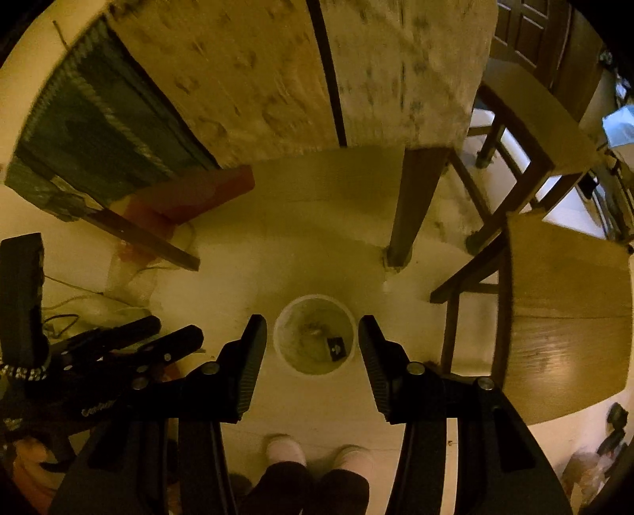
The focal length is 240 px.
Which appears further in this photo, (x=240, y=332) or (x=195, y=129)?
(x=240, y=332)

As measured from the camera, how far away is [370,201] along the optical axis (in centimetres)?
71.0

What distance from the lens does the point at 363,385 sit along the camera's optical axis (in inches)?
22.60

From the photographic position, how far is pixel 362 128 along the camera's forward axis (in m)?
0.178

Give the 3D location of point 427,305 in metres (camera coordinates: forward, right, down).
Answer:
(0.595, 0.315, 0.116)

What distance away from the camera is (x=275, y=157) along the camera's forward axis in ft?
0.723

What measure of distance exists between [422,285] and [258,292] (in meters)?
0.466

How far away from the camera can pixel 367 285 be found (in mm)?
644

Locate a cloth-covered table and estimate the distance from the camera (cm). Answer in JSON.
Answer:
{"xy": [317, 71], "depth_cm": 12.7}

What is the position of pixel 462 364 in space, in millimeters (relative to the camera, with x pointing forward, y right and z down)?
(529, 417, 281)

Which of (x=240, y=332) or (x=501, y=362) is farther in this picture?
(x=240, y=332)

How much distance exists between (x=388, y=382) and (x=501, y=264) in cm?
25.7

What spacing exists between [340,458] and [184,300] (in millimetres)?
690

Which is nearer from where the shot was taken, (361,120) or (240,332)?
(361,120)

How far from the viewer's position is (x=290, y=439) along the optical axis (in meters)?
0.546

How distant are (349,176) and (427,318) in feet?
1.616

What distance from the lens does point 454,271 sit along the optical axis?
1.978 ft

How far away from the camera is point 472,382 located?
0.216 ft
